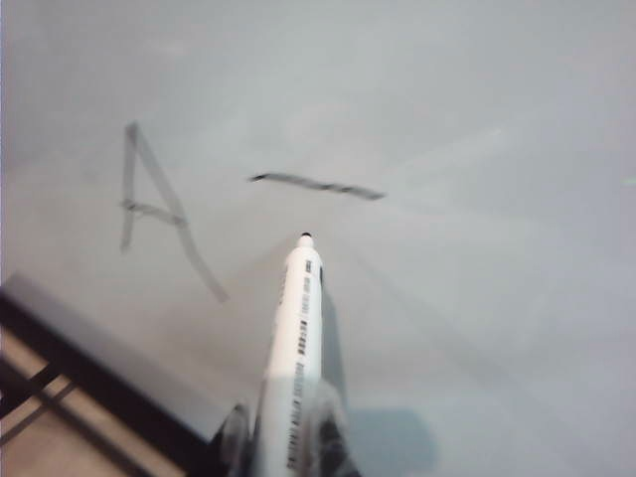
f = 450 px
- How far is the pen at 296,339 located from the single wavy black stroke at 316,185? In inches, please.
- Approximately 3.6 inches.
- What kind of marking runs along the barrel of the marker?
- Dark printed text
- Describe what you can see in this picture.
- A white marker with a dark tip is held by a gripper over a pale, smooth surface with dark hand-drawn marks on it. A dark edge and some thin dark bars cross the lower left corner, with a brownish area behind them.
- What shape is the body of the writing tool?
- Long and cylindrical, narrowing at the tip
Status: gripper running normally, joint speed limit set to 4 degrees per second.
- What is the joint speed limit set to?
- The joint speed limit is set to 4 degrees per second.
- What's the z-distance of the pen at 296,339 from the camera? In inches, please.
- I'd say 4.7 inches.
